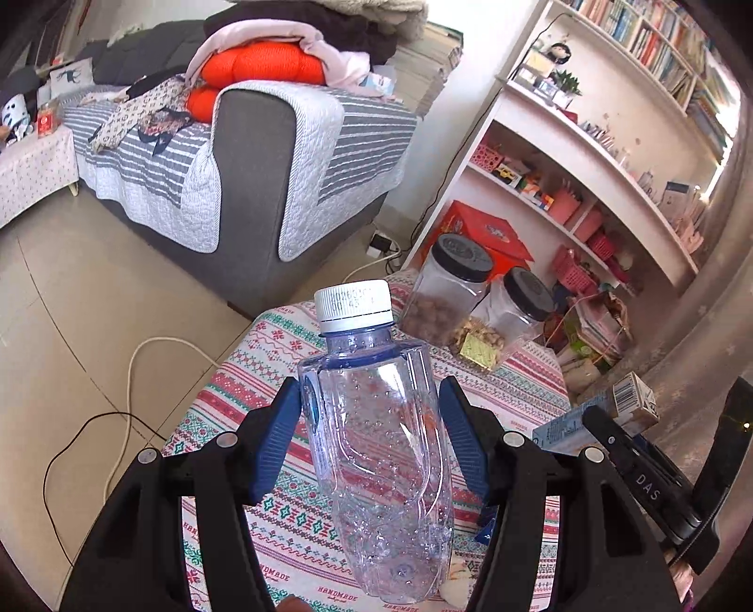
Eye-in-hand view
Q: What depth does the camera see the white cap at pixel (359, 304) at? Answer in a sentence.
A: In this image, the depth of the white cap at pixel (359, 304) is roughly 10.7 cm.
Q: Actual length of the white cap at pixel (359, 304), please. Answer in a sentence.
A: Measured end to end, the white cap at pixel (359, 304) is approximately 2.9 cm.
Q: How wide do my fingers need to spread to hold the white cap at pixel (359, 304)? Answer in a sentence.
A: For the white cap at pixel (359, 304), the width is 1.7 cm.
